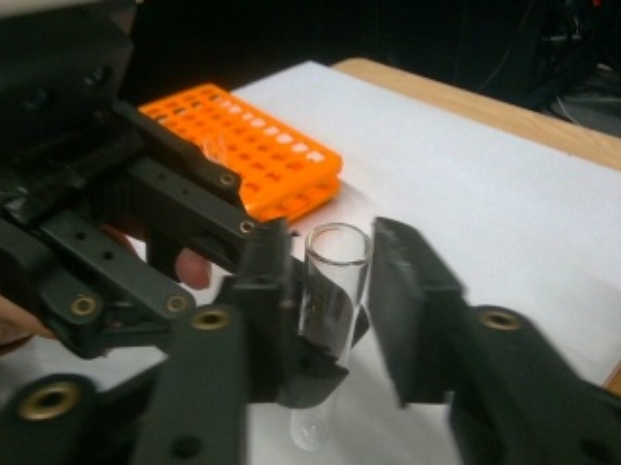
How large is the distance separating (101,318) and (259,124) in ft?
1.147

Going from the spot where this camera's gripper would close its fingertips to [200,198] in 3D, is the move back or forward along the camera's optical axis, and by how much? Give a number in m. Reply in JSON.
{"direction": "forward", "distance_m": 0.022}

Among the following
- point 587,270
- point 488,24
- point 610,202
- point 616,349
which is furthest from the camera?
point 488,24

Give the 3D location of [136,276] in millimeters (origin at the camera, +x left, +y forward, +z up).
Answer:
(47, 111, -12)

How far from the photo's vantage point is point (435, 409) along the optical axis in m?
0.239

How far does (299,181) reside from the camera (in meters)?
0.338

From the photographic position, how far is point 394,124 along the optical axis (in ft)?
1.592

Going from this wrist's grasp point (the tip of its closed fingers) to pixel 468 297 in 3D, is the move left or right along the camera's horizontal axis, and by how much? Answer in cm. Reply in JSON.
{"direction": "right", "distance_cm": 10.6}

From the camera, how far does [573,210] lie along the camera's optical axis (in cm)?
35.6

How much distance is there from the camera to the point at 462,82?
155.8 centimetres

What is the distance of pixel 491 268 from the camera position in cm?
31.5

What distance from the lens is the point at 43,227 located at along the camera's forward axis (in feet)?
0.366

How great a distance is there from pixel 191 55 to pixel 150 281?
1136 millimetres

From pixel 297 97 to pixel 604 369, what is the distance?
448 mm

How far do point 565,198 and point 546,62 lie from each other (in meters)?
1.517

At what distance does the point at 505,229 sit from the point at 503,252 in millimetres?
28

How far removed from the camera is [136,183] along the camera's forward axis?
0.442ft

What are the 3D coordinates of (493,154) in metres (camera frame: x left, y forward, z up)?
(-0.181, 0.426, 0.078)

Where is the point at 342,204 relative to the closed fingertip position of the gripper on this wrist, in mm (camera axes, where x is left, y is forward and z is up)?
(-26, 272, 32)

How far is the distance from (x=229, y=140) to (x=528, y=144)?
29.7 centimetres

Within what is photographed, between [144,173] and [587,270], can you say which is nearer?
[144,173]

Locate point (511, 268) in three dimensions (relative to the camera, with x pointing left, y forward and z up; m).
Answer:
(-0.145, 0.313, -0.026)

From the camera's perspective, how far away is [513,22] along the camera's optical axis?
1373mm

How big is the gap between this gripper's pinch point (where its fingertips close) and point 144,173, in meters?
0.067

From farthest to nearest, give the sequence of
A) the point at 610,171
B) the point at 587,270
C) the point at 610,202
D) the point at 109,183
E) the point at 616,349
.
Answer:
the point at 610,171, the point at 610,202, the point at 587,270, the point at 616,349, the point at 109,183

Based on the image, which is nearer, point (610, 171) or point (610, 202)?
point (610, 202)
